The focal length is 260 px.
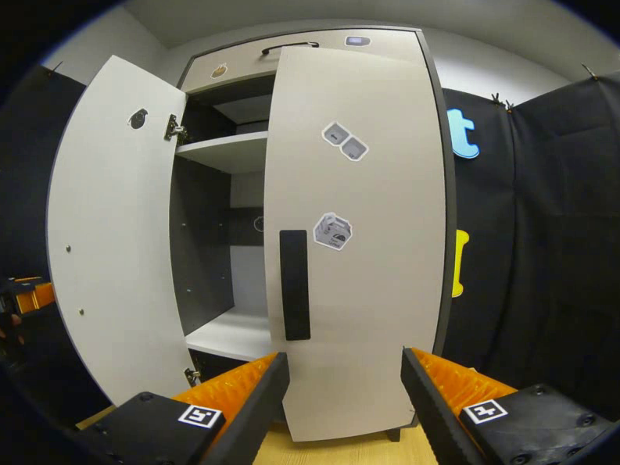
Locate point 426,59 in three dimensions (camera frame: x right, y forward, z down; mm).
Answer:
(204, 326, -377)

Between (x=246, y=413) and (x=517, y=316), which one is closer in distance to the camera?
(x=246, y=413)

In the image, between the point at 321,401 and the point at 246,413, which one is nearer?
the point at 246,413

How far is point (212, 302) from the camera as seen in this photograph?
608 millimetres

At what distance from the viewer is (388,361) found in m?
0.333

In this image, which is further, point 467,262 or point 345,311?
point 467,262

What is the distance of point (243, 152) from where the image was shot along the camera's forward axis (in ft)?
1.562

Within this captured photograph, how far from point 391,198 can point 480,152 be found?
0.926m

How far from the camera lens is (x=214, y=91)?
423 millimetres

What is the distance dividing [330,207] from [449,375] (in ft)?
0.876

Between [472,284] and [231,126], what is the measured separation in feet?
3.742

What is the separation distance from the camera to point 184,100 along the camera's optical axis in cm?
40.6

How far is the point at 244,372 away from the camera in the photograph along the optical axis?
0.113m

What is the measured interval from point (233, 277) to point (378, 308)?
529 mm

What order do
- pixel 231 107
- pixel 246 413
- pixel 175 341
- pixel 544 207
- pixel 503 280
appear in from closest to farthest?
pixel 246 413 → pixel 175 341 → pixel 231 107 → pixel 544 207 → pixel 503 280

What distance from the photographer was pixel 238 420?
2.65 inches

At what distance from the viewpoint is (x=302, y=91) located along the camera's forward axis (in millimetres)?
323

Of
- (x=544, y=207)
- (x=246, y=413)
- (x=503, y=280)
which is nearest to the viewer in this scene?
(x=246, y=413)

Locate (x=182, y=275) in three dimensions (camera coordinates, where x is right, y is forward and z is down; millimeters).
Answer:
(-275, 479, 100)

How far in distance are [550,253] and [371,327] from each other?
906 mm

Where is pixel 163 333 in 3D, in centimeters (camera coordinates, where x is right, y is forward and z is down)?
(-28.6, 38.0, 20.9)

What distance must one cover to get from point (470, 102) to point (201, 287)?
1.404m

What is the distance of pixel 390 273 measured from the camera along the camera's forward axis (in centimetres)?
32.7
